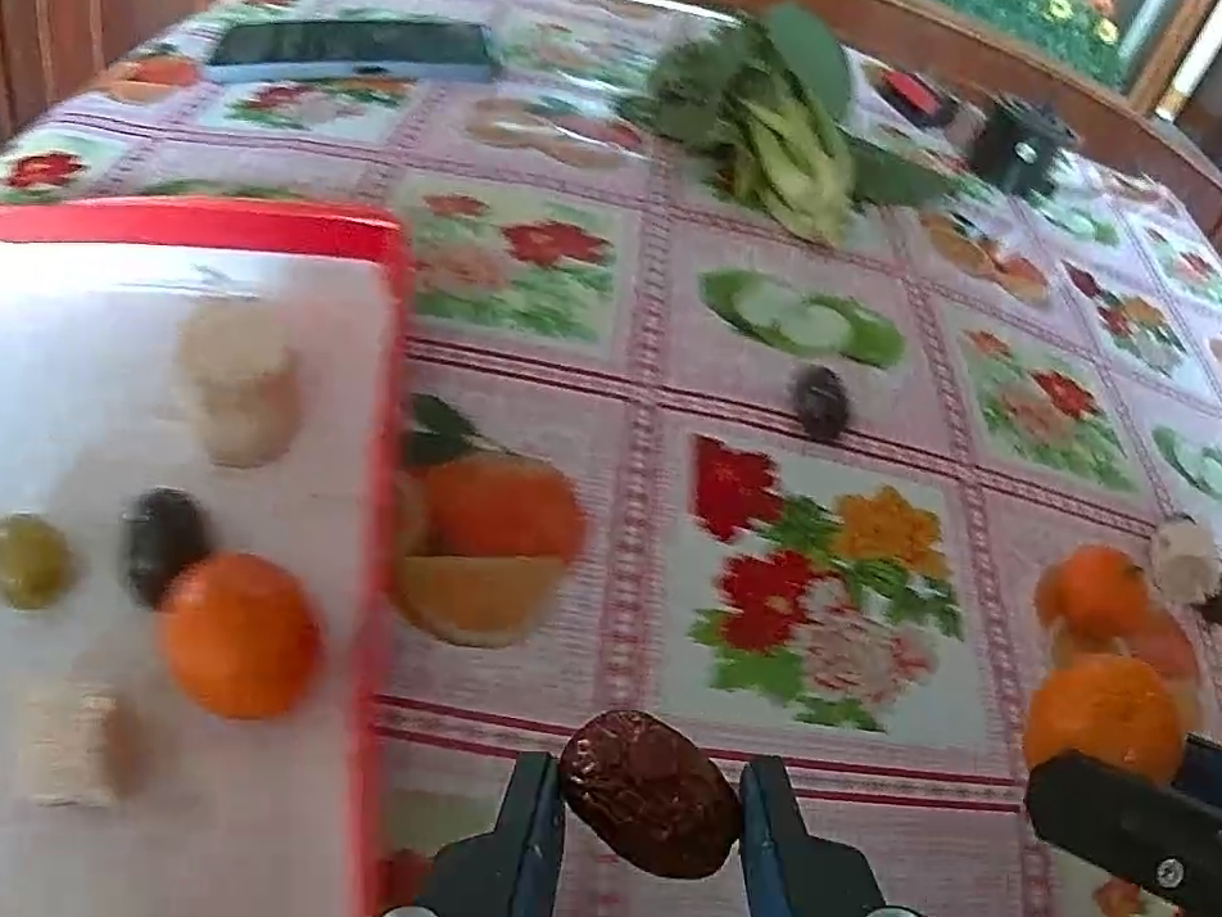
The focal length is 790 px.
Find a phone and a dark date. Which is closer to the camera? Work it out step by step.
Phone: pixel (406, 48), depth ≈ 34.9 cm
Dark date: pixel (642, 784), depth ≈ 11.3 cm
Depths: 11.3 < 34.9
Closer: dark date
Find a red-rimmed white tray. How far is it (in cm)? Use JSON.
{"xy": [14, 338], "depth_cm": 19.1}
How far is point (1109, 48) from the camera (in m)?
1.017
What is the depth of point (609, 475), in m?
0.230
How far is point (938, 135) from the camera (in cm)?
49.5
